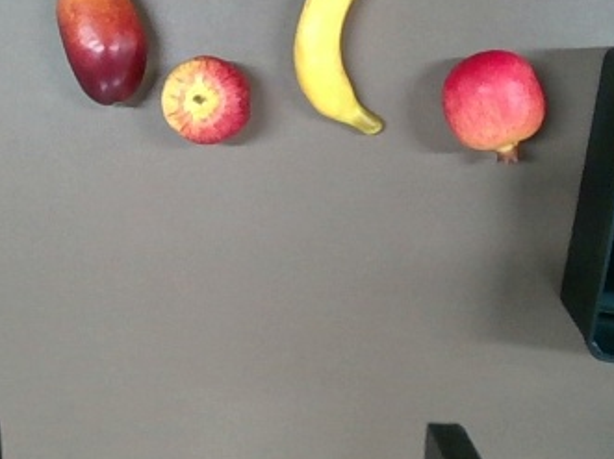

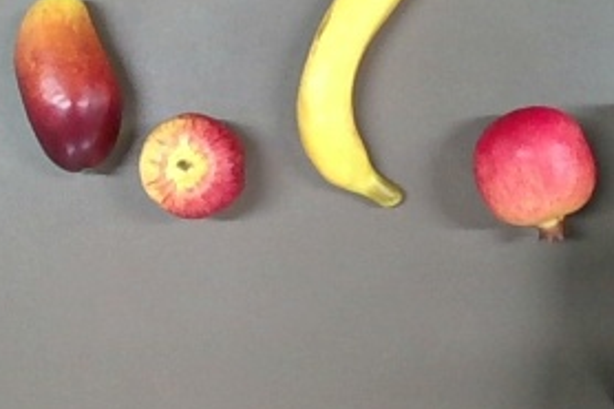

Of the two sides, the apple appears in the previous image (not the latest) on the left.
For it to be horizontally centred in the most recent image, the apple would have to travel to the right.
